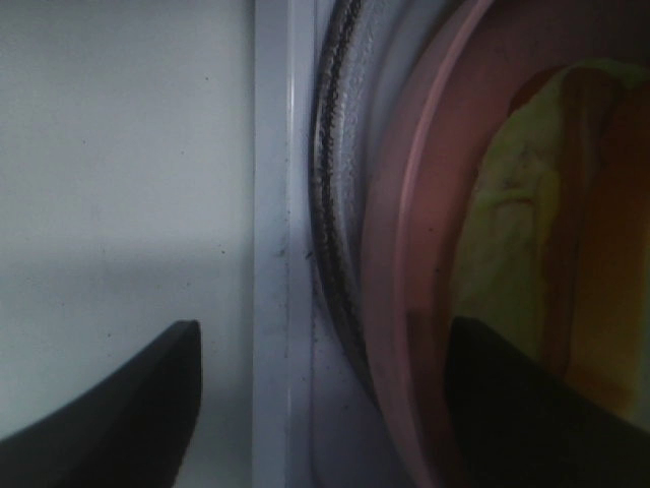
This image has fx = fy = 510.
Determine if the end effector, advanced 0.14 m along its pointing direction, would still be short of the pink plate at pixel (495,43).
No.

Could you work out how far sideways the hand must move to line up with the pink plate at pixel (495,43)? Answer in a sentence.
The lateral move that lines the hand up with the pink plate at pixel (495,43) is 0.057 m right.

